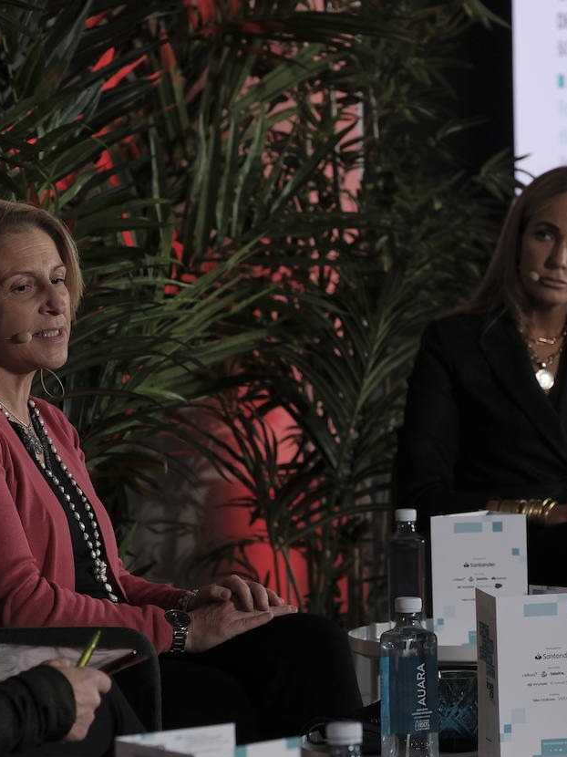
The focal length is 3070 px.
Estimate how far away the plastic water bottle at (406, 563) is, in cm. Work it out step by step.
Endpoints: (410, 508), (391, 618)
True span ≈ 19.8 cm
Span in the image = √((410 - 391)² + (618 - 508)²) = 112 px
Depth = focal length × true span / span in the image = 3070 × 19.8 / 112 = 542.7 cm
